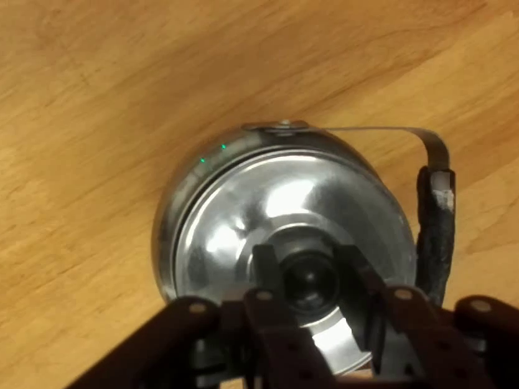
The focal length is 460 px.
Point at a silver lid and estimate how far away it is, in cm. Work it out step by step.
Position in the image: (285, 192)
Edge pixels: (157, 222), (395, 200)
Apparent size = √((395 - 157)² + (222 - 200)²) = 239 px
True size ≈ 9.4 cm
Depth = focal length · true size / apparent size = 460 · 9.4 / 239 = 18.1 cm
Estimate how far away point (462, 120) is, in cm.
25.9
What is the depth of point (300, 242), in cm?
16.7
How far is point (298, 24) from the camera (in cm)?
23.7
